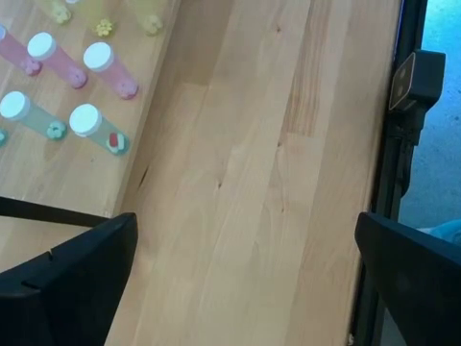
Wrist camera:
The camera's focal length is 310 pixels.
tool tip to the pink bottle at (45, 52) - 0.281m
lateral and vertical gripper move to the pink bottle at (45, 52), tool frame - 0.171m to the left, then 0.065m up
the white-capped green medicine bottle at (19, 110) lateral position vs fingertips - 0.186m to the left
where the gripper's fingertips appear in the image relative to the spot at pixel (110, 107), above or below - below
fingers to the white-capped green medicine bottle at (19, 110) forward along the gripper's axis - 0.182m
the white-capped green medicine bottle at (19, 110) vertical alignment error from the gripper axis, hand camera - 0.017m up
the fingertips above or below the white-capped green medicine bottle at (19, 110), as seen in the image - below
